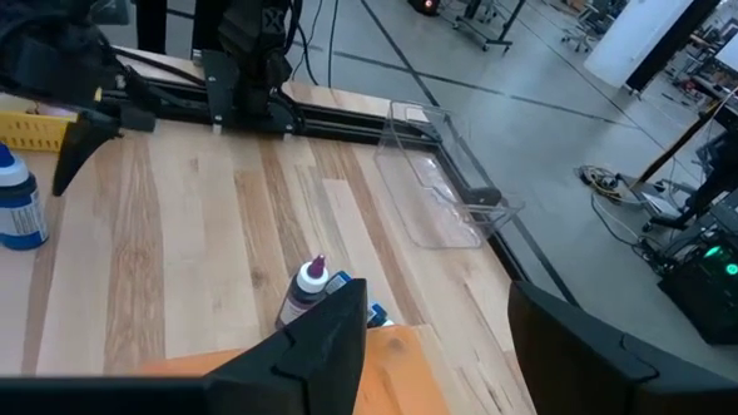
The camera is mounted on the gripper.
Would a 0.1 m advance of the TCP along its approach vector fall short of the blue-capped bottle located at 23,226?
1. Yes 2. No
Answer: 1
Relative to my fingertips, how far to the side is the blue-capped bottle located at 23,226?
1. 0.354 m to the left 2. 0.354 m to the right
Answer: 1
